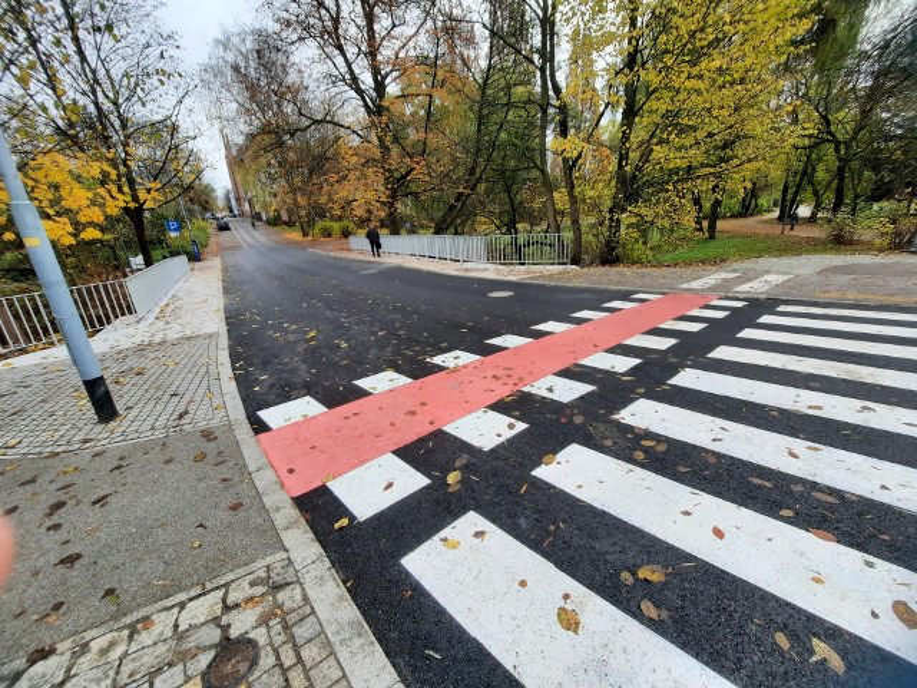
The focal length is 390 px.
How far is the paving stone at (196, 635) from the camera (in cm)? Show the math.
Opposite edges: (176, 643), (221, 632)
True size: about 25.6 cm
Size in the image = sqrt((221 - 176)^2 + (643 - 632)^2) = 46 px
Distance from the camera = focal length * true size / size in the image = 390 * 25.6 / 46 = 217.0 cm
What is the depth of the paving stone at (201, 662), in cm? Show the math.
Opposite edges: (187, 673), (215, 651)
True size: about 18.9 cm
Size in the image = sqrt((215 - 187)^2 + (673 - 651)^2) = 36 px
Distance from the camera = focal length * true size / size in the image = 390 * 18.9 / 36 = 204.7 cm
